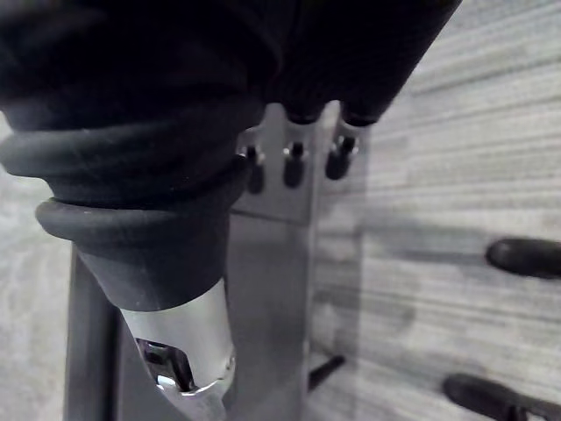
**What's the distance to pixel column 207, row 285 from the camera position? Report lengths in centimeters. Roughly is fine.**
Approximately 8 centimeters

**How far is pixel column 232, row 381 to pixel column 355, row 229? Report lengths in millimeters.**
Approximately 582 millimeters

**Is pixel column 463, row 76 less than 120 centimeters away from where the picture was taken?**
Yes

